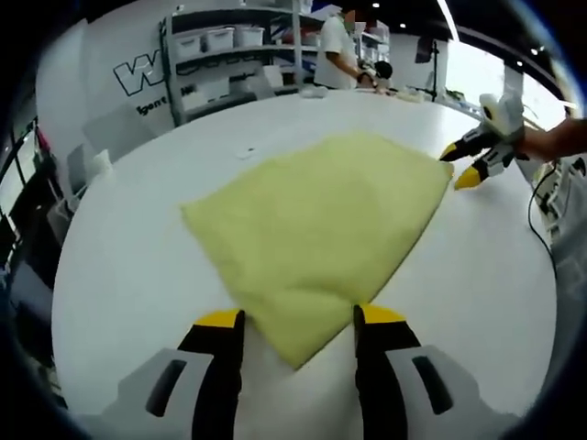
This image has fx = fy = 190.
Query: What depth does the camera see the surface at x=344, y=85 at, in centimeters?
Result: It's roughly 122 cm from the lens.
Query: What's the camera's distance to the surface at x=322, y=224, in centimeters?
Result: Somewhere near 18 cm.
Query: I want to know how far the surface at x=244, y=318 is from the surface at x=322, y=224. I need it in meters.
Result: I'd say 0.11 m.
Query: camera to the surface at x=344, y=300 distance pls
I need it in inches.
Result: Roughly 5 in from the viewpoint.
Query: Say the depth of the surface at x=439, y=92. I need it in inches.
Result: It's roughly 82 in from the lens.
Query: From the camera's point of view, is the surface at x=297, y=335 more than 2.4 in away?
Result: Yep
